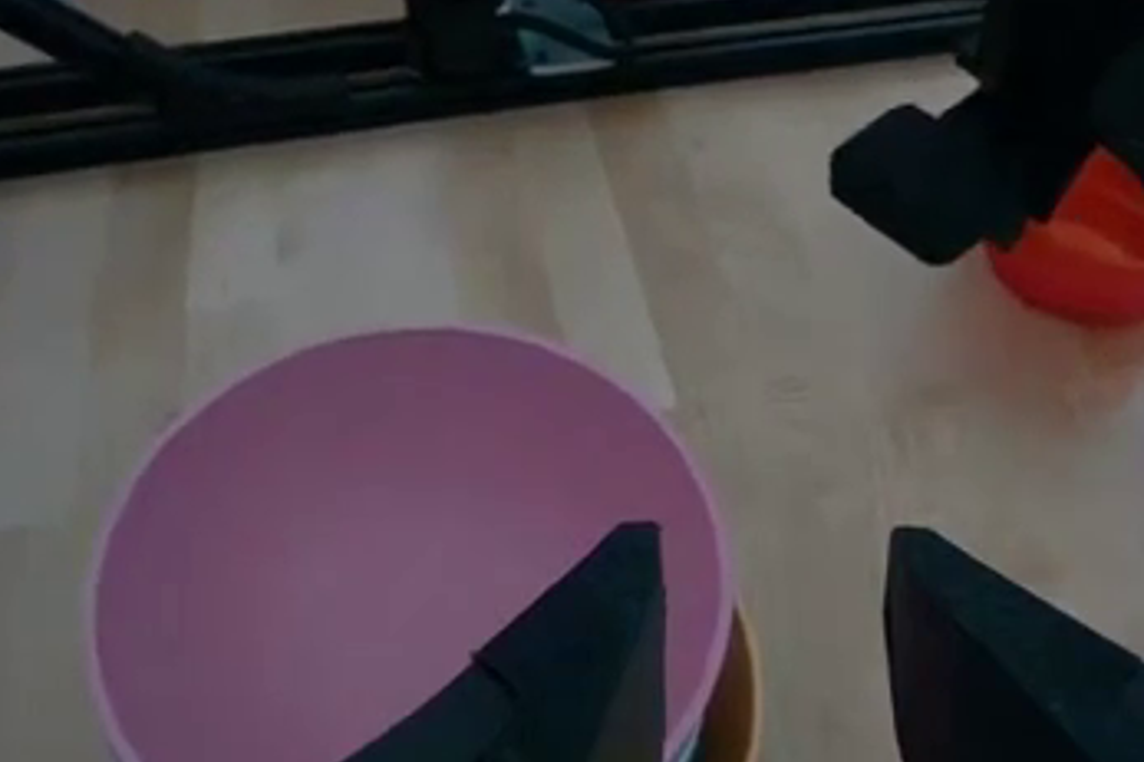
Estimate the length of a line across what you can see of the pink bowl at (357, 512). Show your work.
Real size: about 14.9 cm
Opposite edges: (96, 572), (721, 534)
Size in pixels = sqrt((721 - 96)^2 + (572 - 534)^2) = 626 px
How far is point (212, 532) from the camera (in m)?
0.279
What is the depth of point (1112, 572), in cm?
43.3
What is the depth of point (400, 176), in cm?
57.7
